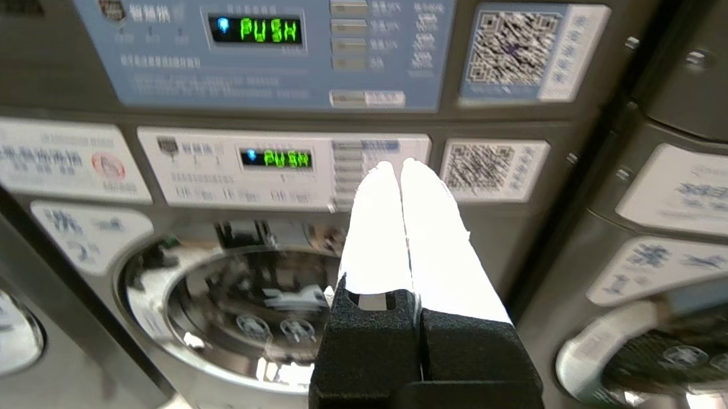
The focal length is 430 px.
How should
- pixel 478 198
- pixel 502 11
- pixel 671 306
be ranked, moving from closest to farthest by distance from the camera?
1. pixel 502 11
2. pixel 478 198
3. pixel 671 306

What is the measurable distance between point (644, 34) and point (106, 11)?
1.445 ft

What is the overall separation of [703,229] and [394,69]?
1.277 feet

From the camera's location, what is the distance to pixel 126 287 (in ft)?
2.116

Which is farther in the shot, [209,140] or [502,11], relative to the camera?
[209,140]

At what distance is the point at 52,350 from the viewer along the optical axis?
83.8 centimetres

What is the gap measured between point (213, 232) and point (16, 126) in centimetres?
22.1

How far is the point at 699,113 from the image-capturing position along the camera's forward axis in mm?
375

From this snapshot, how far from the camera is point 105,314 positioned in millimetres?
825

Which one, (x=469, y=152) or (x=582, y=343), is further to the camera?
(x=582, y=343)

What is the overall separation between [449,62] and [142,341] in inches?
29.03

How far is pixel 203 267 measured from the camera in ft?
1.984

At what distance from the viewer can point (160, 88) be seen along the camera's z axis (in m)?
0.367

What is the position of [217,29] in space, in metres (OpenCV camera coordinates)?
(-0.113, -0.134, 0.325)

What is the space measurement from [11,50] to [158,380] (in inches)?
37.01

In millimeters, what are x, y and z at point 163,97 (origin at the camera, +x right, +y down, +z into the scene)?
(-176, -94, 374)

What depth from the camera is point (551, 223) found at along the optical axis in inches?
22.61

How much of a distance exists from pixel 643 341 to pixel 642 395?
0.672 feet

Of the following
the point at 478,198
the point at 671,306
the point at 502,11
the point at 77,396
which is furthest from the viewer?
the point at 77,396

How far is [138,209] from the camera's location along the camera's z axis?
1.623 ft

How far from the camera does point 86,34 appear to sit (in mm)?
332

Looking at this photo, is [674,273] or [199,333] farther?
[199,333]

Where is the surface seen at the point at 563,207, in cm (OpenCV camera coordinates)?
(25.3, 0.4, 54.4)
